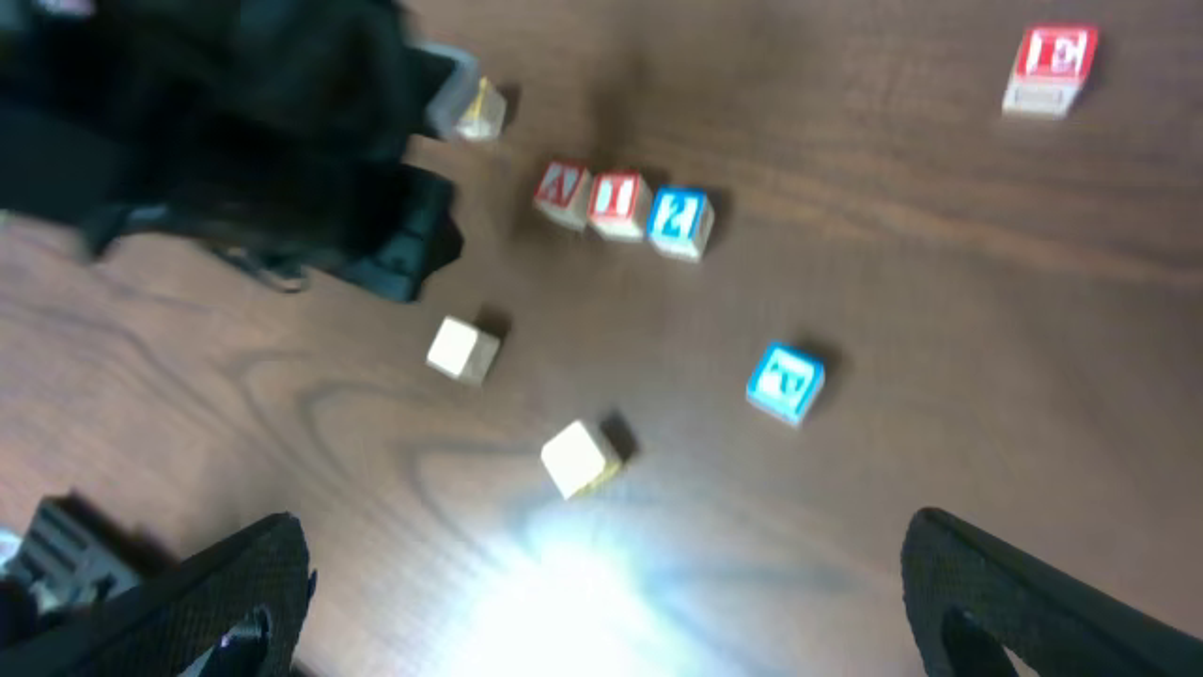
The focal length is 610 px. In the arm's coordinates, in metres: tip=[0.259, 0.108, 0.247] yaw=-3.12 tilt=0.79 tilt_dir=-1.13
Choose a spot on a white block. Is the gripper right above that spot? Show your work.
White block: pixel (461, 354)
Going straight down, the gripper lands at: (781, 523)
Offset right in the image ≈ -0.189 m
Offset up in the image ≈ 0.103 m
Image right, in the arm's axes = (cos(yaw), sin(yaw)) = (cos(-3.12), sin(-3.12)) = (-1.000, -0.022)
Image up, in the arm's axes = (-sin(yaw), cos(yaw)) = (0.022, -1.000)
Move = offset right · image right + offset up · image up = -0.189 · (-1.000, -0.022) + 0.103 · (0.022, -1.000) = (0.191, -0.099) m
Goal = tip + move = (0.259, 0.108) + (0.191, -0.099) = (0.450, 0.009) m
Distance to move = √(0.191² + (-0.099)²) = 0.215 m
Lined up (within 0.02 m)? 0.215 ≥ 0.02, so no
